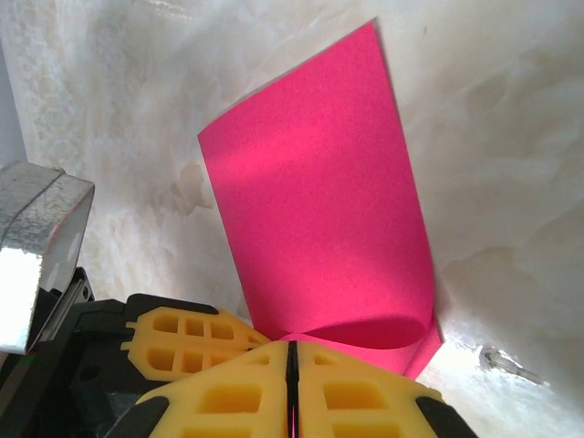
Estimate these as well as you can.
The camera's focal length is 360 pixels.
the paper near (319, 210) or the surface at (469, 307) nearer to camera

The surface at (469, 307)

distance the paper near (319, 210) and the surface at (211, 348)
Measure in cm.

Approximately 7.1 centimetres

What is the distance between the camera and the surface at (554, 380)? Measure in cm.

Approximately 8.4 centimetres

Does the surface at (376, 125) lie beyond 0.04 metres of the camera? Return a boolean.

True

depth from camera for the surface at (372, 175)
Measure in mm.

Approximately 110 millimetres

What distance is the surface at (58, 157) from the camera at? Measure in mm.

Approximately 411 millimetres

